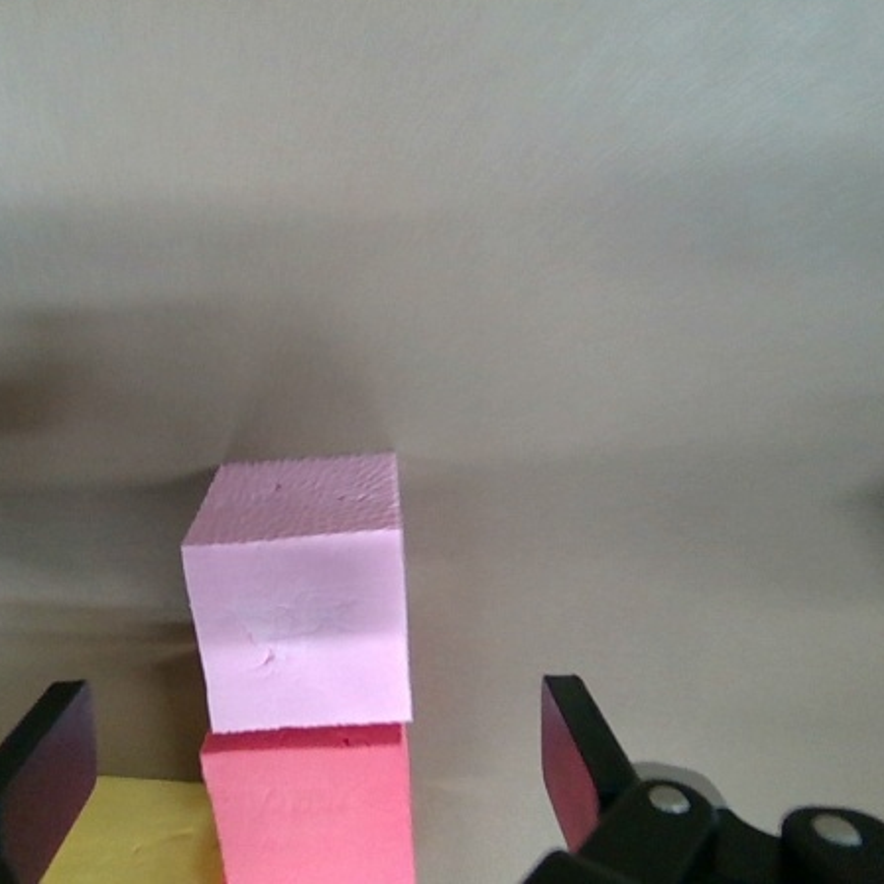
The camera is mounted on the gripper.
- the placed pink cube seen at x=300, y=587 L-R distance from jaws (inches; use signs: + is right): -0.3
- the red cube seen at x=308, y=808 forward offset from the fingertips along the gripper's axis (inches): 2.4
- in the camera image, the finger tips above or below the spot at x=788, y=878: above
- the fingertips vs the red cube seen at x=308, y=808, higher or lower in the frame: higher
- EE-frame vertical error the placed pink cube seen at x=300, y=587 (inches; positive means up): 0.3
